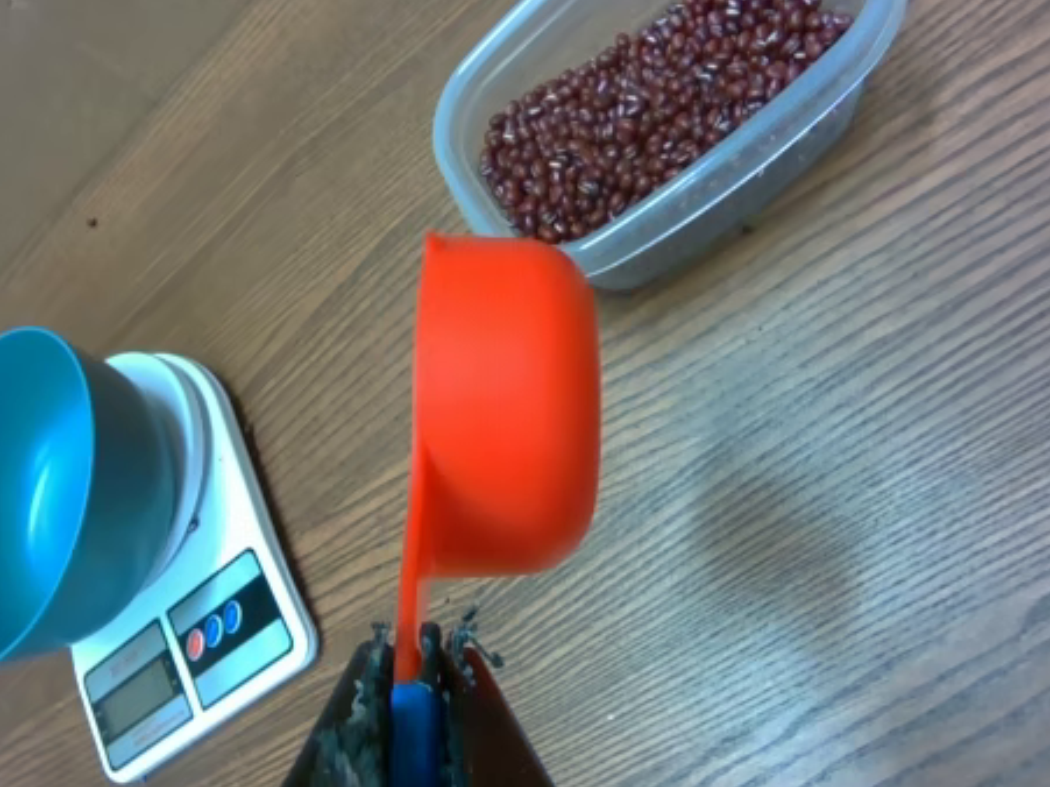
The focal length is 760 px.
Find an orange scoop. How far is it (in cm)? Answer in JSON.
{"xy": [504, 480], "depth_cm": 9.6}
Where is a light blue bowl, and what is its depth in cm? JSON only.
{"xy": [38, 506], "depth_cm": 43.8}
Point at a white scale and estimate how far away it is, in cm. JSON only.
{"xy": [208, 641], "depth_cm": 37.8}
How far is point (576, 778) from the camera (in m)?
0.29
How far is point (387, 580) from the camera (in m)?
0.35
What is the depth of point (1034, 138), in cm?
25.9
